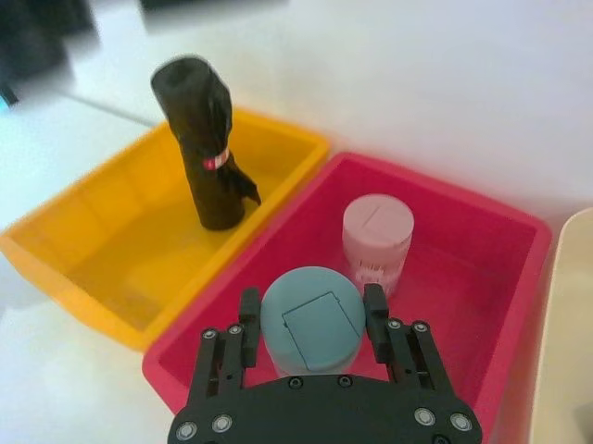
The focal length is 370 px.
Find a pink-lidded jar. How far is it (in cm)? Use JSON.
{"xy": [376, 231], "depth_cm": 25.3}
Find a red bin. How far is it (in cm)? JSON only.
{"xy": [519, 231], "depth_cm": 27.3}
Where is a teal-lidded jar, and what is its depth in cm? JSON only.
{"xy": [309, 337], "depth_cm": 15.7}
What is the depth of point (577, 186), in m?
0.28
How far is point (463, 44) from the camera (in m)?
0.25
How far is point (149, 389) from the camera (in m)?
0.27
